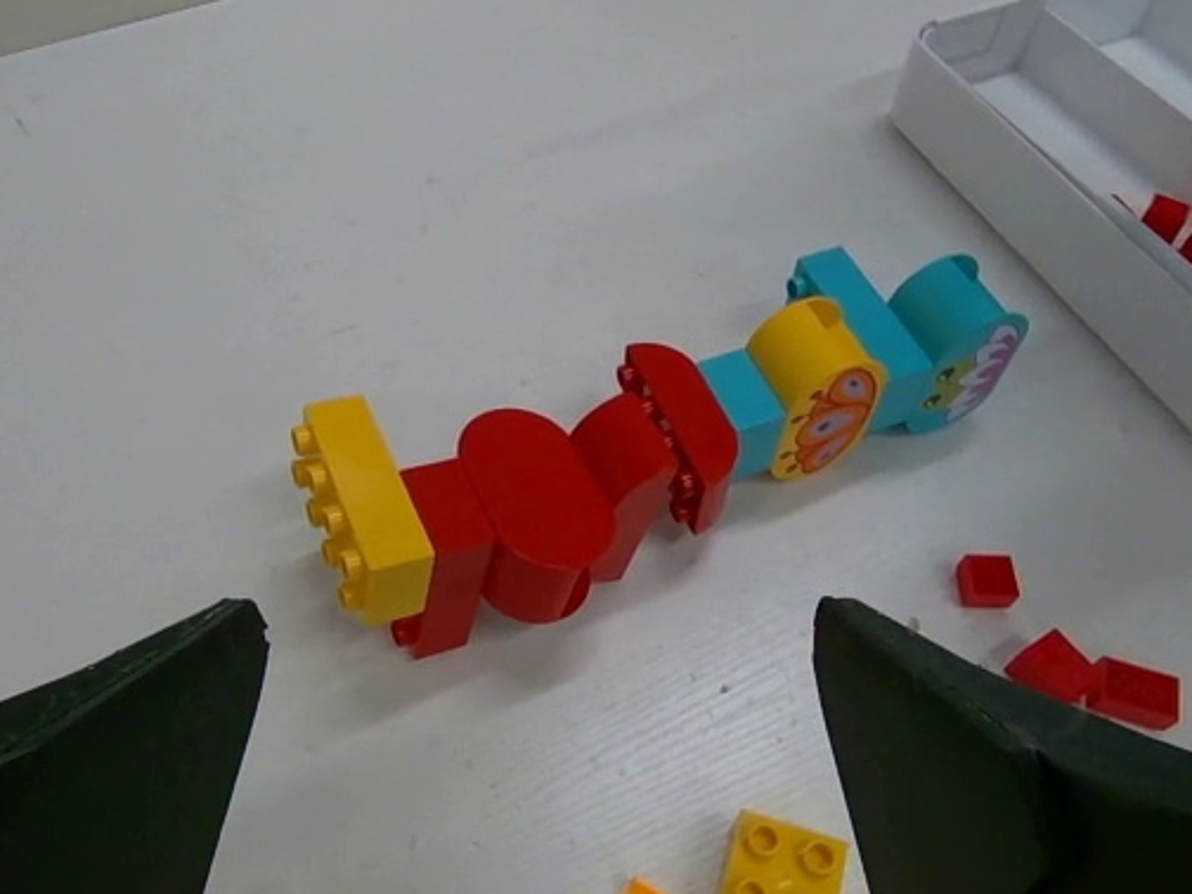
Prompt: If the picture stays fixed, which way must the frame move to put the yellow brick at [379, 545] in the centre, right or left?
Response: Left

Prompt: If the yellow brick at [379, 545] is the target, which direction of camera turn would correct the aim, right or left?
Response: Left

